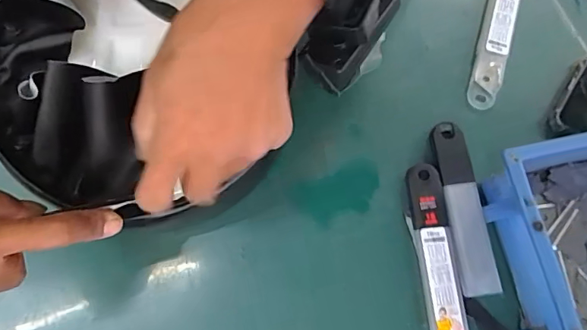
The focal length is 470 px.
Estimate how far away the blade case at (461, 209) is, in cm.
35.4
